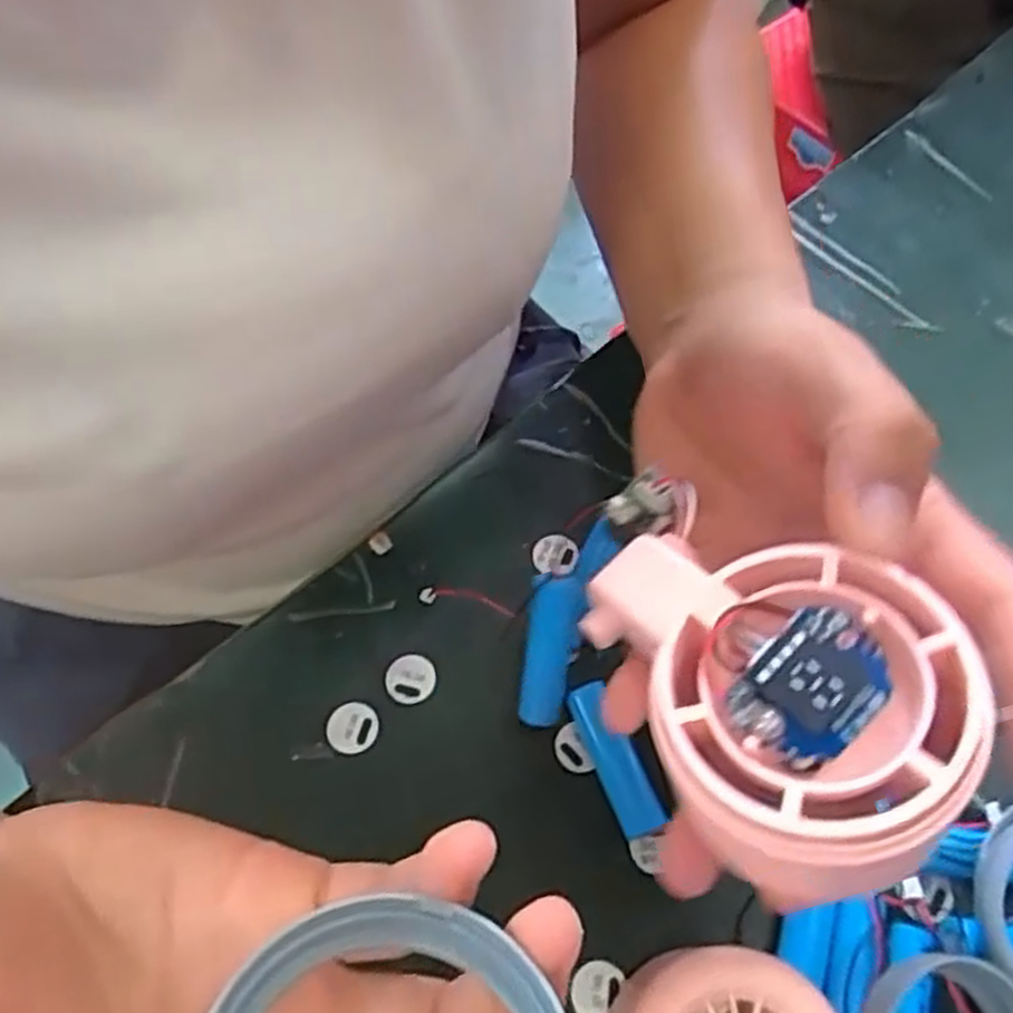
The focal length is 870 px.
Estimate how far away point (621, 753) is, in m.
0.273
